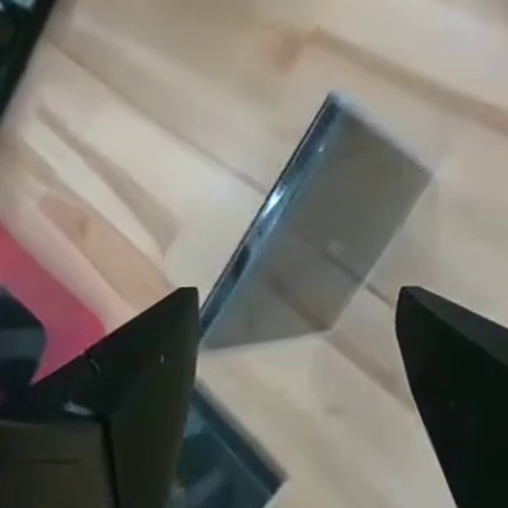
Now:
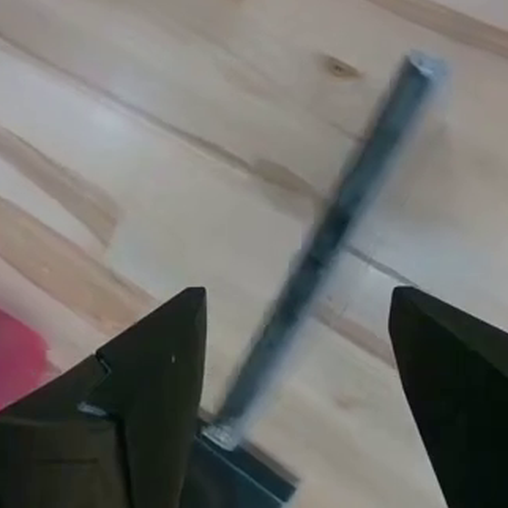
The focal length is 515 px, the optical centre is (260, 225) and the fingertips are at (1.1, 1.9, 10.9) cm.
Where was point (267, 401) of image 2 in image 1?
[268, 401]
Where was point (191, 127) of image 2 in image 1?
[238, 164]
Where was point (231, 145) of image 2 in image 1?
[263, 180]
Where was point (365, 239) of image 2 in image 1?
[360, 263]
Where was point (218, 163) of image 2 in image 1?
[254, 193]
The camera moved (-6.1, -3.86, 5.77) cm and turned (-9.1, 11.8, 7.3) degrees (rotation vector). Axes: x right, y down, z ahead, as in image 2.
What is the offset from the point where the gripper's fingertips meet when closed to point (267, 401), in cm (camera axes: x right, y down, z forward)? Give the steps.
In image 1: (268, 401)
Lens distortion: small
Corrected for the turn = (268, 401) rotated by (9.1, -11.8, -7.3) degrees = (179, 320)
Disparity in x = 179 - 267 = -88 px
Pixels from centre = 179 - 260 = -81 px
Depth = (focal length * move right - pixels from centre * move ahead) / disparity = (515 * (-6.1) - (-81) * 5.77) / (-88) = (-3141.5 - (-467.37)) / (-88) = -2674.13 / (-88) = 30.4 cm
Right of the camera = (x - centre x) * depth / focal length = (267 - 260) * 30.4 / 515 = 0.4 cm
Down from the camera = (y - centre y) * depth / focal length = (401 - 225) * 30.4 / 515 = 10.4 cm
Offset = (right, down, depth) - fingertips = (0.4, 10.4, 30.4) - (1.1, 1.9, 10.9) = (-0.7, 8.5, 19.5) cm
Between the fingers? no
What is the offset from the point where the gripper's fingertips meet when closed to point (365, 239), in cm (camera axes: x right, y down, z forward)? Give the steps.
In image 1: (360, 263)
Lens distortion: small
Corrected for the turn = (360, 263) rotated by (9.1, -11.8, -7.3) degrees = (252, 175)
Disparity in x = 252 - 365 = -113 px
Pixels from centre = 252 - 260 = -8 px
Depth = (focal length * move right - pixels from centre * move ahead) / disparity = (515 * (-6.1) - (-8) * 5.77) / (-113) = (-3141.5 - (-46.16)) / (-113) = -3095.34 / (-113) = 27.4 cm
Right of the camera = (x - centre x) * depth / focal length = (365 - 260) * 27.4 / 515 = 5.6 cm
Down from the camera = (y - centre y) * depth / focal length = (239 - 225) * 27.4 / 515 = 0.7 cm
Offset = (right, down, depth) - fingertips = (5.6, 0.7, 27.4) - (1.1, 1.9, 10.9) = (4.5, -1.2, 16.5) cm
Between the fingers? no
